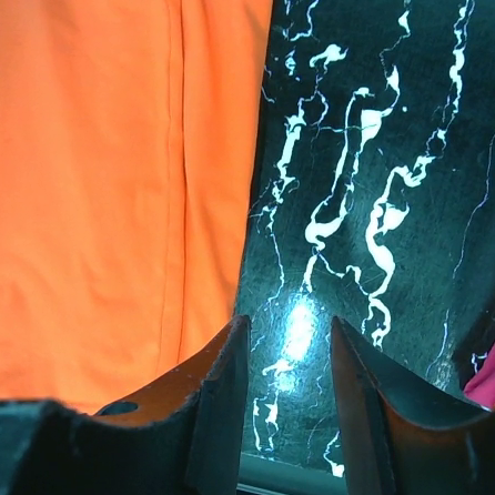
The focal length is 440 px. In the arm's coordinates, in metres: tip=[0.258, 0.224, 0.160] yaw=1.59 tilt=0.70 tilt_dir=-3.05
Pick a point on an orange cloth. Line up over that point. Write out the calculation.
Orange cloth: pixel (117, 105)
Where the gripper would land: (304, 260)
Error right in the picture ~ -0.119 m
Error up in the picture ~ 0.102 m
Picture right, in the arm's axes = (cos(yaw), sin(yaw)) = (cos(1.59), sin(1.59)) = (-0.019, 1.000)
Picture up, in the arm's axes = (-sin(yaw), cos(yaw)) = (-1.000, -0.019)
Move = error right * picture right + error up * picture up = -0.119 * (-0.019, 1.000) + 0.102 * (-1.000, -0.019) = (-0.100, -0.121) m
New position = tip + move = (0.258, 0.224) + (-0.100, -0.121) = (0.158, 0.103) m
Distance to move = sqrt((-0.100)**2 + (-0.121)**2) = 0.157 m
Lined up before the move (within 0.02 m)? 0.157 >= 0.02, so no
